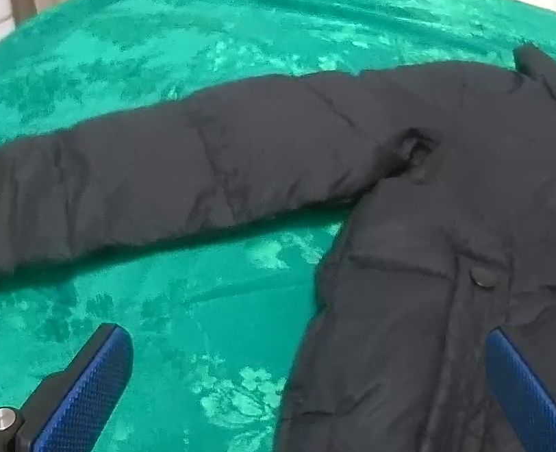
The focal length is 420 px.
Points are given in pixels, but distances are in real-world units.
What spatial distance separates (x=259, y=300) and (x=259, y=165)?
3.52 inches

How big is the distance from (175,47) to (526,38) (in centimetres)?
57.7

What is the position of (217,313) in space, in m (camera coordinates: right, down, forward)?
(-0.032, 0.045, 0.214)

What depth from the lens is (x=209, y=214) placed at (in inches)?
9.68

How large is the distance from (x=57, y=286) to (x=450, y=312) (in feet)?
0.707

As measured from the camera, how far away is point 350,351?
166mm

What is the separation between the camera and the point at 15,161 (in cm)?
27.2

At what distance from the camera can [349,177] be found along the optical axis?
0.824 feet

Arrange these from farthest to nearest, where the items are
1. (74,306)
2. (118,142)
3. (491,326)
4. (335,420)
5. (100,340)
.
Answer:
(118,142) → (74,306) → (491,326) → (335,420) → (100,340)

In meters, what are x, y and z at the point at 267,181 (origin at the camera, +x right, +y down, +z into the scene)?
(-0.006, -0.027, 0.255)

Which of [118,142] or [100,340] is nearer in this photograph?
[100,340]

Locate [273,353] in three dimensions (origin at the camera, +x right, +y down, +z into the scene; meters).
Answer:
(-0.003, 0.061, 0.198)

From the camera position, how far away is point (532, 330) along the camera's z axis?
17.1 cm

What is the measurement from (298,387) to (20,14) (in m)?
2.080

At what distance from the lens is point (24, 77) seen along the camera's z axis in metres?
0.446

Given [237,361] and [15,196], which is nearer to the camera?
[237,361]

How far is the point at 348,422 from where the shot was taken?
0.471 feet

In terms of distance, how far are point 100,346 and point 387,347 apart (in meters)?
0.116

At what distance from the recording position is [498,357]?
0.306 ft

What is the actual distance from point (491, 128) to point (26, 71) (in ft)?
1.774

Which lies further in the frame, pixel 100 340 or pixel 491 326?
pixel 491 326

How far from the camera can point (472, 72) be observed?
37.8cm

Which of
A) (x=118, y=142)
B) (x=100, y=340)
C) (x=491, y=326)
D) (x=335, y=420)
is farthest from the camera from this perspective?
(x=118, y=142)
